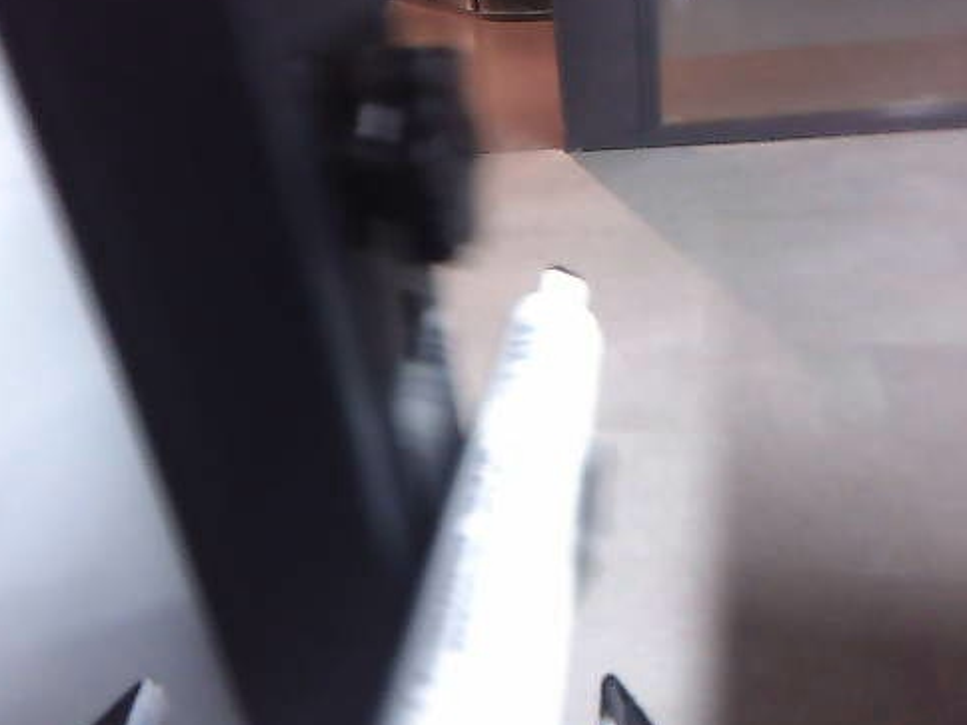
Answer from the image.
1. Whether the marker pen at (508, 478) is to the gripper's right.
yes
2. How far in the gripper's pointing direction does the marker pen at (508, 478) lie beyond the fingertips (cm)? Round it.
3 cm forward.
